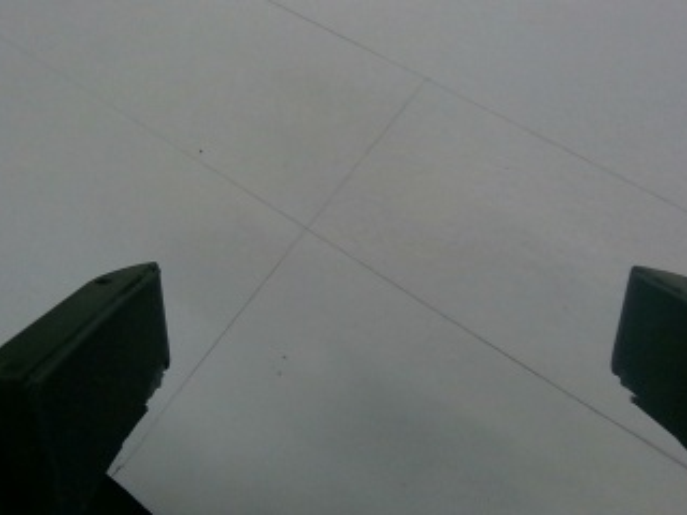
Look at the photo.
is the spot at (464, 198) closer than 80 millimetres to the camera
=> Nope.
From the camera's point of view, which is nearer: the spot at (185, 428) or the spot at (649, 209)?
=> The spot at (185, 428).
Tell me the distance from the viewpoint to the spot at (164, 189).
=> 192 millimetres.
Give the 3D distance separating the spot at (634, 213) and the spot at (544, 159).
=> 41 millimetres.
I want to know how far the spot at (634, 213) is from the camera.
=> 186 millimetres.
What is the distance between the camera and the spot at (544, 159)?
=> 195 millimetres.
